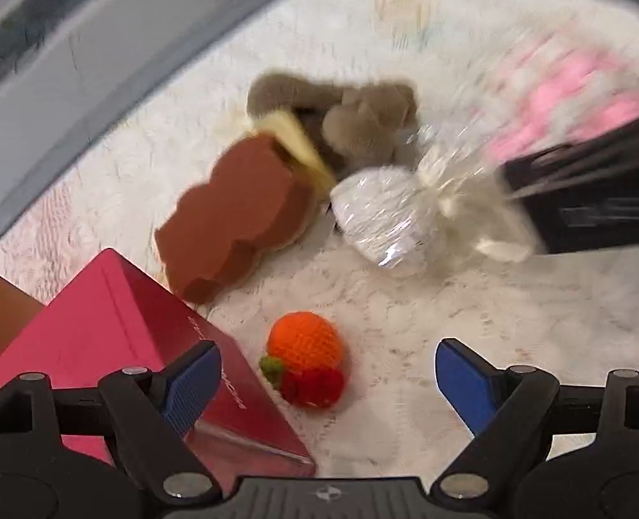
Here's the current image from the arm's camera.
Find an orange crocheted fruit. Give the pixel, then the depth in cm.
(305, 346), 24.3 cm
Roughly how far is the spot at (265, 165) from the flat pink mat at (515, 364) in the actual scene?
I can't see the flat pink mat here.
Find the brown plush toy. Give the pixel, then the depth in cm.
(358, 117), 26.7 cm
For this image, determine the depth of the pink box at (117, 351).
17.7 cm.
